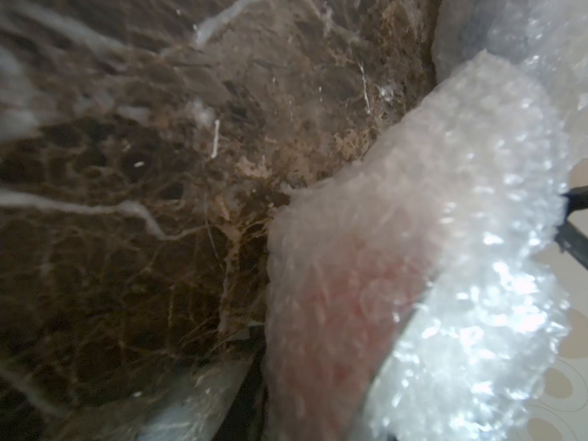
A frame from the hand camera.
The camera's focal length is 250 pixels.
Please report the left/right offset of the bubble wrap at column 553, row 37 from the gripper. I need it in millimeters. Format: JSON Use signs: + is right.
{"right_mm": 128}
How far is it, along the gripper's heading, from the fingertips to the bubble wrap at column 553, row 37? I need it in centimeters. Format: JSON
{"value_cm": 8.9}
